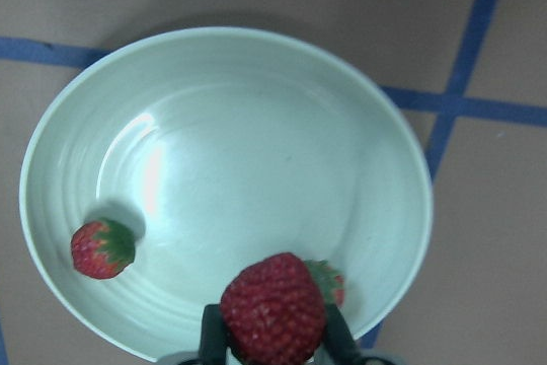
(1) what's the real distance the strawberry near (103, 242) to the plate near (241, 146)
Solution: Around 82 mm
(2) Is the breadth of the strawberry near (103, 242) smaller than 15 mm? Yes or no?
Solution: No
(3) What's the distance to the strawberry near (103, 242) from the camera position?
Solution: Around 233 mm
